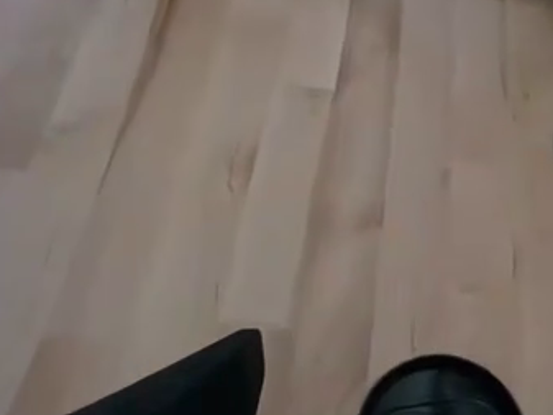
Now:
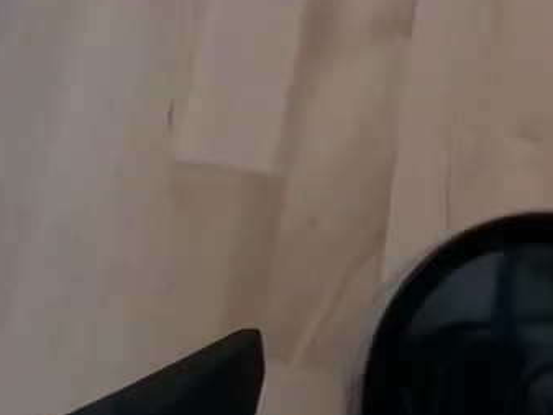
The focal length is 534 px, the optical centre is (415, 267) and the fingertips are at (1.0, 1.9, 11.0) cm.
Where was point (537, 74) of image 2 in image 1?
[472, 247]
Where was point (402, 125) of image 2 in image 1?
[378, 288]
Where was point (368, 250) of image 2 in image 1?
[356, 380]
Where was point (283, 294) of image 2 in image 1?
[297, 413]
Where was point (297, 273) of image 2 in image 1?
[307, 397]
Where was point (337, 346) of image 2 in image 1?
out of view
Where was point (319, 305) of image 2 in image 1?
out of view
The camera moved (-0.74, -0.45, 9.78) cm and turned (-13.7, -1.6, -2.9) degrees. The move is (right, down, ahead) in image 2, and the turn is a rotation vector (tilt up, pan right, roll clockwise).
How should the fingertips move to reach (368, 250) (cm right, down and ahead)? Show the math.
Match in image 1: (356, 380)
Lens distortion: small
With the camera's turn undone = (356, 380) rotated by (13.7, 1.6, 2.9) degrees = (370, 248)
Parallax in x = 370 - 368 = 2 px, too small to triangulate
Depth by eye ~ 23.0 cm
Right of the camera = (x - centre x) * depth / focal length = (368 - 415) * 23.0 / 534 = -2.0 cm
Down from the camera = (y - centre y) * depth / focal length = (250 - 267) * 23.0 / 534 = -0.7 cm
From the fingertips = (right, down, depth) - fingertips = (-2.0, -0.7, 23.0) - (1.0, 1.9, 11.0) = (-3.0, -2.6, 12.0) cm
Between the fingers? no
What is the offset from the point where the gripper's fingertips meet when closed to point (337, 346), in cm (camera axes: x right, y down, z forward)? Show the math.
Match in image 1: out of view, so can't triangulate
Depth by eye ~ 22.2 cm
Right of the camera = (x - centre x) * depth / focal length = (337 - 415) * 22.2 / 534 = -3.2 cm
Down from the camera = (y - centre y) * depth / focal length = (346 - 267) * 22.2 / 534 = 3.3 cm
From the fingertips = (right, down, depth) - fingertips = (-3.2, 3.3, 22.2) - (1.0, 1.9, 11.0) = (-4.2, 1.4, 11.2) cm
Between the fingers? no
